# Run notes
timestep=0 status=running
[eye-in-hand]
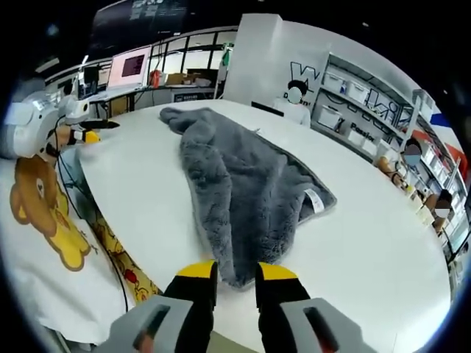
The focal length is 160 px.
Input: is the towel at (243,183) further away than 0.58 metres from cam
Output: Nope.
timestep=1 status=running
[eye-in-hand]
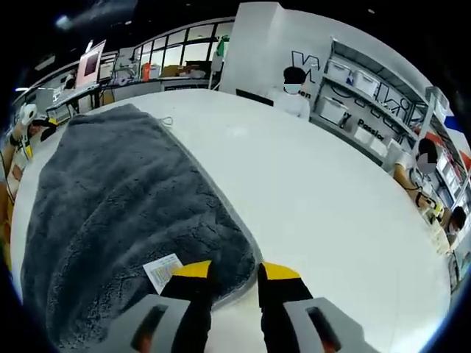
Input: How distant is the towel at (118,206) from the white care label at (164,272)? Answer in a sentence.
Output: The straight-line distance between the white care label at (164,272) and the towel at (118,206) is 0.09 metres.
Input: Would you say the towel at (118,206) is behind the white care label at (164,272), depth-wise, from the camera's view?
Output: Yep.
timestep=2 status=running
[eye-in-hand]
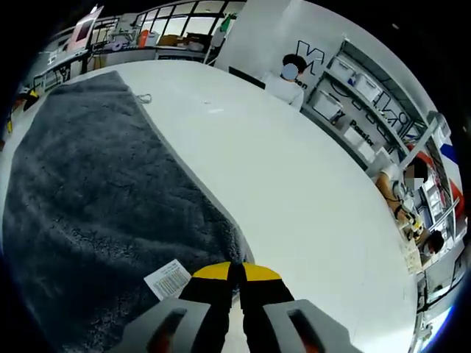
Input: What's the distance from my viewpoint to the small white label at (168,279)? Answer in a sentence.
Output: The estimated depth of the small white label at (168,279) from the camera is 0.09 metres.
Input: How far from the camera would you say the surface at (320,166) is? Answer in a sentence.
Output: In camera coordinates, the surface at (320,166) has a depth of 0.34 metres.
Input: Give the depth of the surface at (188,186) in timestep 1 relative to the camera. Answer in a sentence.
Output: The surface at (188,186) in timestep 1 sits 0.18 metres from the camera.
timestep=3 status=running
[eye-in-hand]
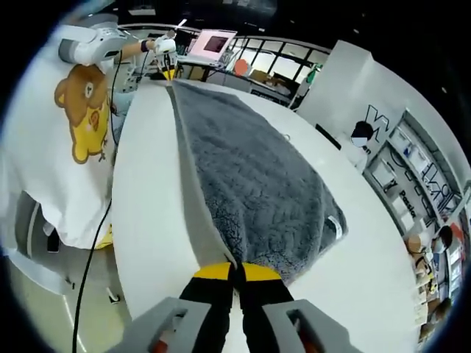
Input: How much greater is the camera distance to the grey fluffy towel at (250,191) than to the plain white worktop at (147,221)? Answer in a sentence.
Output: The camera's distance to the grey fluffy towel at (250,191) is greater than its distance to the plain white worktop at (147,221) by 0.06 metres.
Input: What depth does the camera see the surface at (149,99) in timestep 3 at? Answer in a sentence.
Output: The surface at (149,99) in timestep 3 has a depth from the camera of 0.37 metres.
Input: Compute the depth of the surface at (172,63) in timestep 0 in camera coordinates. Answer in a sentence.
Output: The camera is separated from the surface at (172,63) in timestep 0 by 3.28 metres.
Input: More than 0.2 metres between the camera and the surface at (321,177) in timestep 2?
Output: Yep.
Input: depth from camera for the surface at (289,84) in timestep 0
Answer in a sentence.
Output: The scene depth at the surface at (289,84) in timestep 0 is 1.38 metres.
